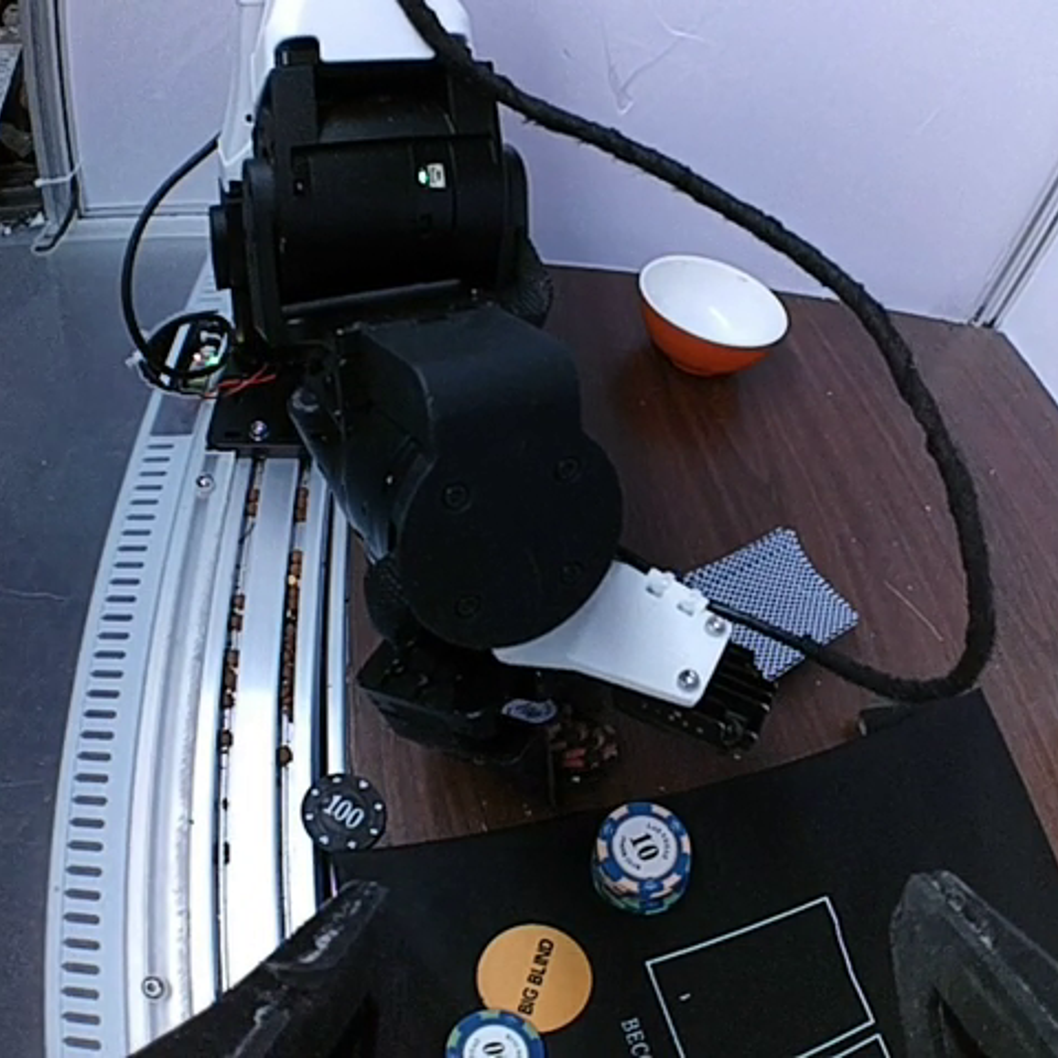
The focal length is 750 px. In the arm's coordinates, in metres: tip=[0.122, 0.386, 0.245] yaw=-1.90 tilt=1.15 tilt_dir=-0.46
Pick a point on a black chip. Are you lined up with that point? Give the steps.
Black chip: pixel (342, 810)
Going straight down, the gripper lands at: (503, 1018)
Error right in the picture ≈ -0.078 m
Error up in the picture ≈ 0.085 m
Picture right, in the arm's axes = (cos(yaw), sin(yaw)) = (cos(-1.90), sin(-1.90)) = (-0.323, -0.946)
Picture up, in the arm's axes = (-sin(yaw), cos(yaw)) = (0.946, -0.323)
Move = error right · picture right + error up · picture up = -0.078 · (-0.323, -0.946) + 0.085 · (0.946, -0.323) = (0.106, 0.046) m
Goal = tip + move = (0.122, 0.386) + (0.106, 0.046) = (0.228, 0.432) m
Distance to move = √(0.106² + 0.046²) = 0.116 m
Lined up (within 0.02 m)? 0.116 ≥ 0.02, so no
